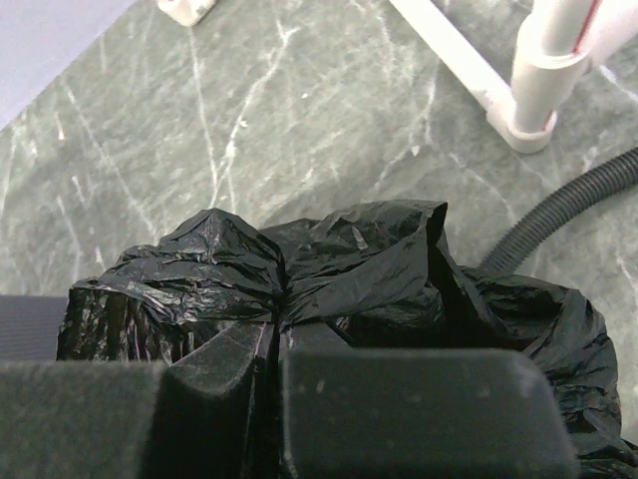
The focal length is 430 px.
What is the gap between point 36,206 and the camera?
0.61 metres

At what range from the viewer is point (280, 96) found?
1.536 ft

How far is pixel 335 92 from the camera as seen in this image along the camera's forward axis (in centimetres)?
44.3

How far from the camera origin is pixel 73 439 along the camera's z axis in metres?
0.03

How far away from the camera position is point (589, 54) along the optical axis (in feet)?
0.71

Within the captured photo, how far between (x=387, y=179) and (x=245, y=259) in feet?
1.03

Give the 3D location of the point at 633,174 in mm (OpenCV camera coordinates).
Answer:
(234, -49, 327)

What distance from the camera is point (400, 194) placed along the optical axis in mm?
409

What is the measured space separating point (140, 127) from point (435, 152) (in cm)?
37.1

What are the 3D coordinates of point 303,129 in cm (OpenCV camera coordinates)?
(-1.7, -11.6, 45.4)

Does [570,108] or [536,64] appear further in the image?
[570,108]

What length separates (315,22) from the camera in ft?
1.51

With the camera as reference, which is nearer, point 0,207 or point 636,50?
point 636,50

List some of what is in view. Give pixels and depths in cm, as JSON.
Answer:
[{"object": "black ribbed hose", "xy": [600, 191], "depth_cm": 33.3}]

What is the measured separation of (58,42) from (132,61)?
11.9cm

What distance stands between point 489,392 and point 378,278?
0.09 metres

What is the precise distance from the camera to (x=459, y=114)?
0.40m

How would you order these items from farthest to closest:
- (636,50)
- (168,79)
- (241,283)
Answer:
(168,79) → (636,50) → (241,283)
